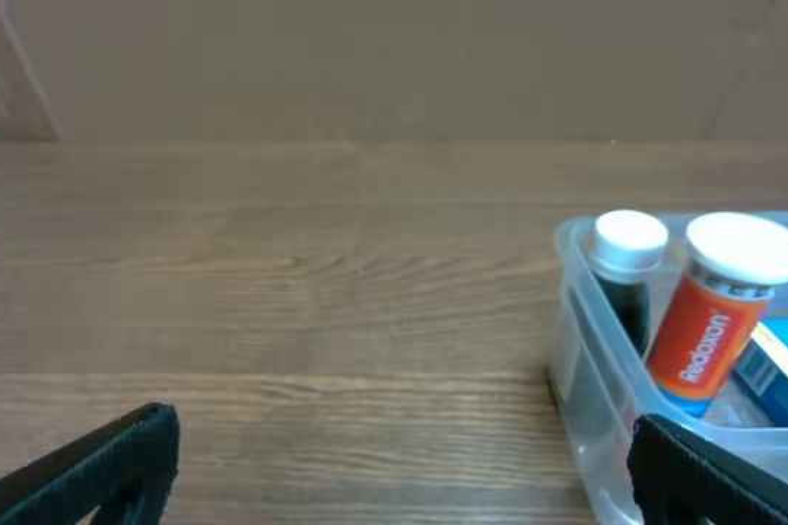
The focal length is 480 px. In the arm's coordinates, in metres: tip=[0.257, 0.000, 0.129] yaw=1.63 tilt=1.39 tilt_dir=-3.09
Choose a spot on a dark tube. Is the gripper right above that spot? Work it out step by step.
Dark tube: at (628, 285)
Spot straight below the gripper: below the picture
Gap right in the picture ≈ 0.097 m
Gap up in the picture ≈ 0.101 m
Picture right, in the arm's axes = (cos(yaw), sin(yaw)) = (cos(1.63), sin(1.63)) = (-0.059, 0.998)
Picture up, in the arm's axes = (-sin(yaw), cos(yaw)) = (-0.998, -0.059)
Move = gap right × picture right + gap up × picture up = 0.097 × (-0.059, 0.998) + 0.101 × (-0.998, -0.059) = (-0.107, 0.091) m
New position = tip + move = (0.257, 0.000) + (-0.107, 0.091) = (0.150, 0.091) m
Distance to move = √((-0.107)² + 0.091²) = 0.140 m
Lined up (within 0.02 m)? 0.140 ≥ 0.02, so no
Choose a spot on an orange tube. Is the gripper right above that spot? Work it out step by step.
Orange tube: at (724, 334)
Spot straight below the gripper: below the picture
Gap right in the picture ≈ 0.111 m
Gap up in the picture ≈ 0.060 m
Picture right, in the arm's axes = (cos(yaw), sin(yaw)) = (cos(1.63), sin(1.63)) = (-0.059, 0.998)
Picture up, in the arm's axes = (-sin(yaw), cos(yaw)) = (-0.998, -0.059)
Move = gap right × picture right + gap up × picture up = 0.111 × (-0.059, 0.998) + 0.060 × (-0.998, -0.059) = (-0.066, 0.107) m
New position = tip + move = (0.257, 0.000) + (-0.066, 0.107) = (0.191, 0.107) m
Distance to move = √((-0.066)² + 0.107²) = 0.126 m
Lined up (within 0.02 m)? 0.126 ≥ 0.02, so no
